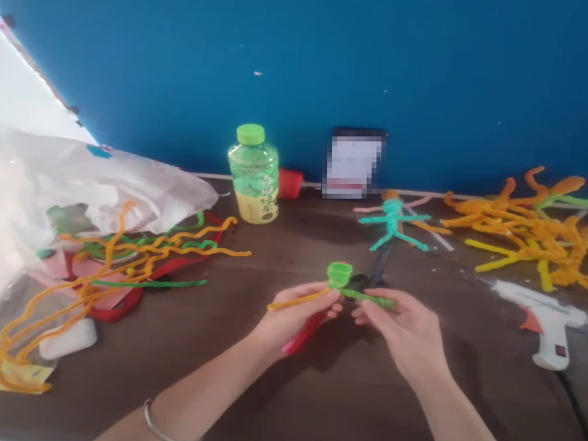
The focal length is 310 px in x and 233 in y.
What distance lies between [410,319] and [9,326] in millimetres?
427

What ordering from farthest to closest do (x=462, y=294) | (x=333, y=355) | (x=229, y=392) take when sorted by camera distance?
1. (x=462, y=294)
2. (x=333, y=355)
3. (x=229, y=392)

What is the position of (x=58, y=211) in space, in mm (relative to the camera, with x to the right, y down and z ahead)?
(-331, -17, 433)

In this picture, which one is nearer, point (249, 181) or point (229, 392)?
point (229, 392)

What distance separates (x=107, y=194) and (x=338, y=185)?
34.6 centimetres

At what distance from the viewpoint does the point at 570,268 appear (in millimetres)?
440

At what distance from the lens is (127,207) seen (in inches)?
17.32

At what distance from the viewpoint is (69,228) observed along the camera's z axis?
1.424ft

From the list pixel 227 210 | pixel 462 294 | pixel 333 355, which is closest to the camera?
pixel 333 355

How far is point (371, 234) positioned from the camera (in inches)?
19.65

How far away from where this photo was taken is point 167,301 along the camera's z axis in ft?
1.364

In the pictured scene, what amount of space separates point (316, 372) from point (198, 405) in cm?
13.7

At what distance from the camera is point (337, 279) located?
35.8 cm

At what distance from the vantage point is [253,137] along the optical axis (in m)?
0.348

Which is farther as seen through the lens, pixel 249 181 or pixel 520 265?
pixel 520 265

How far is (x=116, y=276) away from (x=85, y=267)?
0.068 m

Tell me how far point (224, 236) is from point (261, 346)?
0.227m

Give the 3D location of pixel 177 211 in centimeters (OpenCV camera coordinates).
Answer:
(-17.6, -1.9, 47.1)

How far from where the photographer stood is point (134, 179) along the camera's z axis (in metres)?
0.424

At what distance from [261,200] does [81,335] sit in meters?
0.304

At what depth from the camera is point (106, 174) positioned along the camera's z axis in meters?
0.403

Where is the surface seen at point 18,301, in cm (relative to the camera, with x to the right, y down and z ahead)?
(-36.0, 13.9, 40.4)

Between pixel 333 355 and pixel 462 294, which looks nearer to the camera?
pixel 333 355
